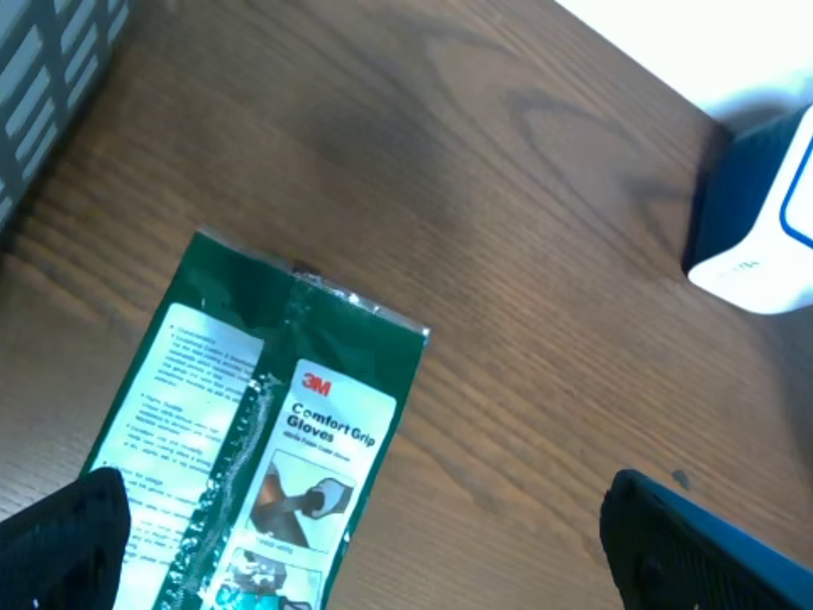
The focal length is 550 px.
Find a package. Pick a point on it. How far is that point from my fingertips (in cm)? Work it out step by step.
Where the fingertips would meet: pixel (355, 500), depth ~ 9.5 cm
Package: pixel (249, 426), depth ~ 26.6 cm
Ahead = object depth - fingertip depth = 26.6 - 9.5 = 17.1 cm
Right of the fingertips ~ -5.3 cm
Down from the fingertips ~ 2.5 cm
Total distance = sqrt(ahead**2 + right**2 + down**2) = sqrt(17.1**2 + (-5.3)**2 + 2.5**2) = 18.1 cm
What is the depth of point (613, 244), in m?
0.381
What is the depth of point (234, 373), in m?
0.270
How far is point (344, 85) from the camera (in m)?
0.333
